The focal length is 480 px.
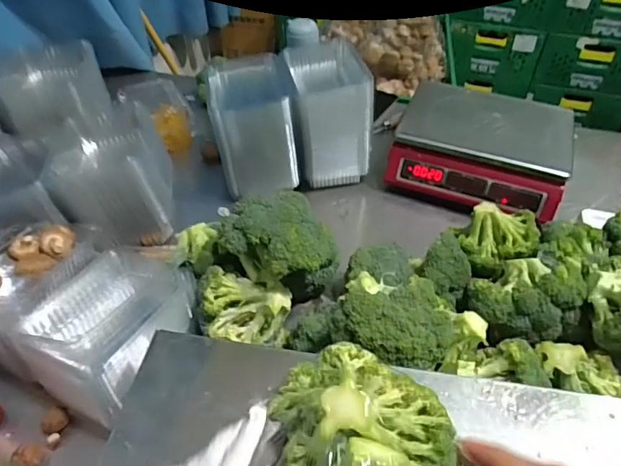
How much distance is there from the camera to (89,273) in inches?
23.00

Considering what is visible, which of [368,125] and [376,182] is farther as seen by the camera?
[376,182]

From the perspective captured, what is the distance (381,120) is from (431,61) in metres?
0.368

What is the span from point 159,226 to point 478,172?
1.721 ft

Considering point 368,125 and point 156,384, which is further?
point 368,125

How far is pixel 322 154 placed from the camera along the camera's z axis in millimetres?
825

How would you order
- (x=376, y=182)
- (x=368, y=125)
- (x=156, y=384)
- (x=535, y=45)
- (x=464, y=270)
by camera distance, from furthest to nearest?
(x=535, y=45)
(x=376, y=182)
(x=368, y=125)
(x=464, y=270)
(x=156, y=384)

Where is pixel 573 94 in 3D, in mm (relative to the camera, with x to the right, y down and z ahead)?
(1009, -534, 1841)

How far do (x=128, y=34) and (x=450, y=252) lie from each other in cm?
90.1

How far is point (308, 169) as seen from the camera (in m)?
0.839

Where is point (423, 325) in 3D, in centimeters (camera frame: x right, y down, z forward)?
(11.1, 9.1, 46.9)

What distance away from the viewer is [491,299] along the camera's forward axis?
0.593m

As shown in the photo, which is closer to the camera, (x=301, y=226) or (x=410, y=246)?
(x=301, y=226)

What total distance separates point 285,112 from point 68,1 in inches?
23.07

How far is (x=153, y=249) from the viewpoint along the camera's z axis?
2.402ft

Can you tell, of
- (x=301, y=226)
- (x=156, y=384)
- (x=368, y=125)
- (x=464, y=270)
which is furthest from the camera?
(x=368, y=125)

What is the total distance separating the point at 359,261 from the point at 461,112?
1.346ft

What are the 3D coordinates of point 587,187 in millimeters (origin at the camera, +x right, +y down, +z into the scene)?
(571, -93, 988)

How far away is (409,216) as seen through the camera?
84.9 centimetres

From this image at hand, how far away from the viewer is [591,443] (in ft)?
1.339

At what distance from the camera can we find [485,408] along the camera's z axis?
42.3cm

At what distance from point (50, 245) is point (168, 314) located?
0.187m

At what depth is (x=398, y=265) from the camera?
633mm
